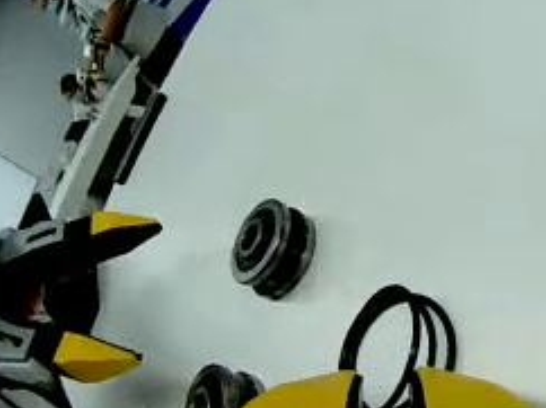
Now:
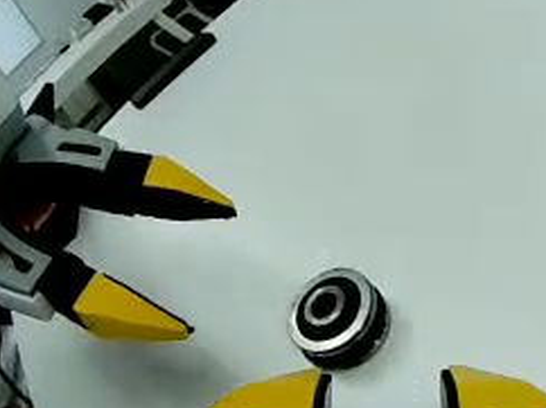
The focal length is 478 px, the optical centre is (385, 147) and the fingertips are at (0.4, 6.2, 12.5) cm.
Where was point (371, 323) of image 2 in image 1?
[288, 235]
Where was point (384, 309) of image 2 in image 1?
[304, 224]
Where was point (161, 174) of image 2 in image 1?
[100, 223]
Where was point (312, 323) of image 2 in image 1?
[244, 256]
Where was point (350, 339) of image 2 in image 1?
[273, 254]
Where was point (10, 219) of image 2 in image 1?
[11, 314]
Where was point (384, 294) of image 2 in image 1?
[303, 211]
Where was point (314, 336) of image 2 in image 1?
[249, 267]
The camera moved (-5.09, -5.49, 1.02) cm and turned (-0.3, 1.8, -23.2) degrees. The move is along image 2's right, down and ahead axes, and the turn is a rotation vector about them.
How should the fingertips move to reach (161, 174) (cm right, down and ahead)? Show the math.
Same point in image 1: (100, 223)
Lens distortion: too large to triangulate
Depth ≈ 20.9 cm
Right of the camera ≈ -10.6 cm
Down from the camera ≈ 1.3 cm
From the fingertips = (right, down, depth) - fingertips = (-10.6, 1.3, 20.9) - (0.4, 6.2, 12.5) = (-11.0, -4.9, 8.4) cm
Between the fingers? no
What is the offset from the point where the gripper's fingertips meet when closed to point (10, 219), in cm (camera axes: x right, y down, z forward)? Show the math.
Same point in image 1: (11, 314)
Lens distortion: too large to triangulate
Depth ≈ 18.7 cm
Right of the camera ≈ -19.2 cm
Down from the camera ≈ 3.7 cm
From the fingertips = (right, down, depth) - fingertips = (-19.2, 3.7, 18.7) - (0.4, 6.2, 12.5) = (-19.6, -2.5, 6.2) cm
Between the fingers? no
